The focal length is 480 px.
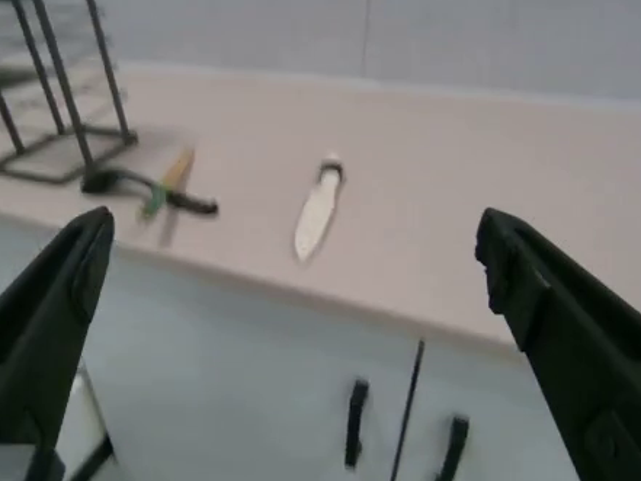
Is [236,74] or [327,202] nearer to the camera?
[327,202]

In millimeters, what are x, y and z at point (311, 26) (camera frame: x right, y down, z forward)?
(-19, -394, 870)

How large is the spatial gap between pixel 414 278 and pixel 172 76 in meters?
0.74

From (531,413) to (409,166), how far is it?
30.2 centimetres

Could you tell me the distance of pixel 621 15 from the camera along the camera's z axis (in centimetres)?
75.5

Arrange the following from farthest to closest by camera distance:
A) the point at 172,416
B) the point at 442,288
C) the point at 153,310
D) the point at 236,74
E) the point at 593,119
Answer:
the point at 236,74 > the point at 593,119 > the point at 172,416 > the point at 153,310 > the point at 442,288

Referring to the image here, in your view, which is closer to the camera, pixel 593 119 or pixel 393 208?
pixel 393 208

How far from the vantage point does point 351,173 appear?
0.56 metres

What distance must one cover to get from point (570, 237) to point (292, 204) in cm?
25.9

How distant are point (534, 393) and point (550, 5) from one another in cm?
65.5

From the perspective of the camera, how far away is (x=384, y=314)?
361 mm

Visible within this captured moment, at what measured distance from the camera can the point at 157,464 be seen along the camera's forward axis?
0.66m

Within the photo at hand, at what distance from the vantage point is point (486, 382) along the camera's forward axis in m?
0.37

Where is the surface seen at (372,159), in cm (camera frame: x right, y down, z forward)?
(6.1, -10.0, 59.5)

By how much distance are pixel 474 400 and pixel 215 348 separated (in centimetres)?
23.7

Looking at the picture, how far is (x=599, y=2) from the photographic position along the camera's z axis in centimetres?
75.2

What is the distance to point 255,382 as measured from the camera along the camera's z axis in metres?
0.47

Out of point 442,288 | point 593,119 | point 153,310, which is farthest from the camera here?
point 593,119

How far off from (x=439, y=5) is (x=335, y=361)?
2.151ft

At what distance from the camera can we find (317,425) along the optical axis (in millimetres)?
469

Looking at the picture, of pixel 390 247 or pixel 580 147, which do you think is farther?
pixel 580 147

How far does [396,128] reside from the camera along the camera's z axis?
2.260 ft

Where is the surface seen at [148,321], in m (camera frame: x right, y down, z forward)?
(-0.181, 0.086, 0.480)
